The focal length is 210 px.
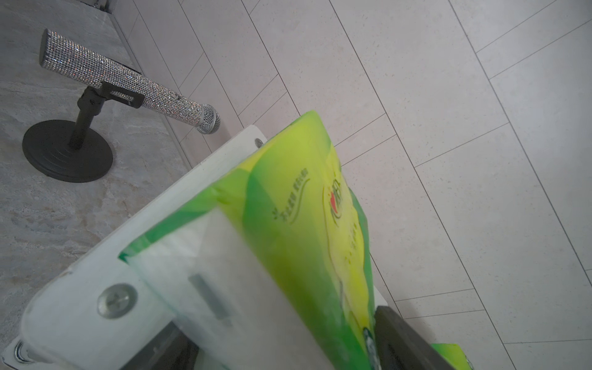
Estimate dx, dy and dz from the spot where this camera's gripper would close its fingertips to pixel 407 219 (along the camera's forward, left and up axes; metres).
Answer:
(0.271, -0.212, 0.010)

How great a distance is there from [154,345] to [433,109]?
0.396 m

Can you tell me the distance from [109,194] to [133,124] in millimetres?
187

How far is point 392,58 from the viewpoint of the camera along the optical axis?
321 mm

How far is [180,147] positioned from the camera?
0.588 m

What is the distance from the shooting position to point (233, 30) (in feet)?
1.441

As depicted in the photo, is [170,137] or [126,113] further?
[170,137]

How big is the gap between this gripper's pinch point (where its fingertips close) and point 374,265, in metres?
0.373

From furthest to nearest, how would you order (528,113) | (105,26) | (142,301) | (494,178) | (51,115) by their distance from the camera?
1. (105,26)
2. (51,115)
3. (494,178)
4. (528,113)
5. (142,301)

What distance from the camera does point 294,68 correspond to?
0.397 meters

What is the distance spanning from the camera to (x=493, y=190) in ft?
0.988

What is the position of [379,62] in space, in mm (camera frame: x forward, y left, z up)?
(331, -147, 198)

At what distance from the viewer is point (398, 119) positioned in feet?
1.103

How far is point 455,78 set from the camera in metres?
0.292

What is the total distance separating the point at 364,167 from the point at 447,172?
0.124 meters

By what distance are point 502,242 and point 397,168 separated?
179 mm

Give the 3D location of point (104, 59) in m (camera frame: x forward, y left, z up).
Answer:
(0.264, 0.232, 0.162)

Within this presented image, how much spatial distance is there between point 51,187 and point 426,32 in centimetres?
63.1

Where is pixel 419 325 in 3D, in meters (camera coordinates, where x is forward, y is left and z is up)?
(0.401, -0.258, -0.235)

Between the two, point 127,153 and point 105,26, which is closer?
point 127,153

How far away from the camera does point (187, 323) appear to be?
68mm

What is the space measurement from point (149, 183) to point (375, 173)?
48.2cm

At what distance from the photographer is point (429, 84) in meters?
0.307

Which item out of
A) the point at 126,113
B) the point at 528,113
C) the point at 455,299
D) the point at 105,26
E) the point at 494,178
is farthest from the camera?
the point at 105,26

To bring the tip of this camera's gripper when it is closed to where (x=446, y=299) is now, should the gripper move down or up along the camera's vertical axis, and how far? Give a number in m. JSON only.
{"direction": "down", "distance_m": 0.121}

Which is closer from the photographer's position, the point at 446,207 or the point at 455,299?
the point at 446,207

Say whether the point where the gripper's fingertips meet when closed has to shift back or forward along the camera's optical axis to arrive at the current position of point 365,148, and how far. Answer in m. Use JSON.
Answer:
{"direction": "forward", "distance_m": 0.276}
